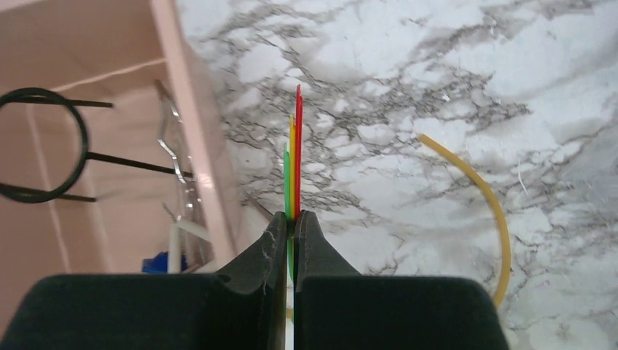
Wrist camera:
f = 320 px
- How far is the pink tub near [197, 146] from where the picture was taken?
- Approximately 19.7 cm.
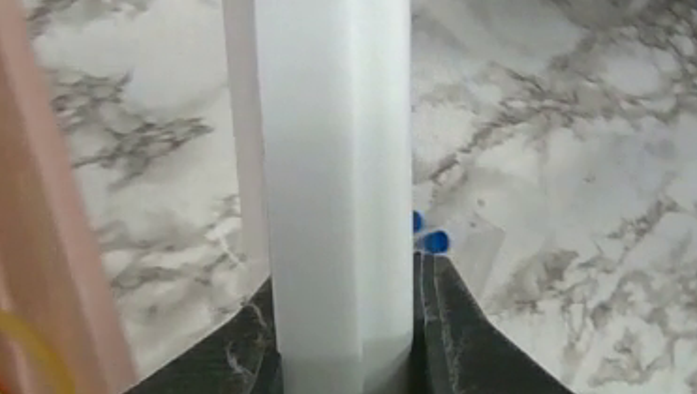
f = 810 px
- How far is point [354, 72] from where the picture was taken?
- Approximately 8.8 cm.
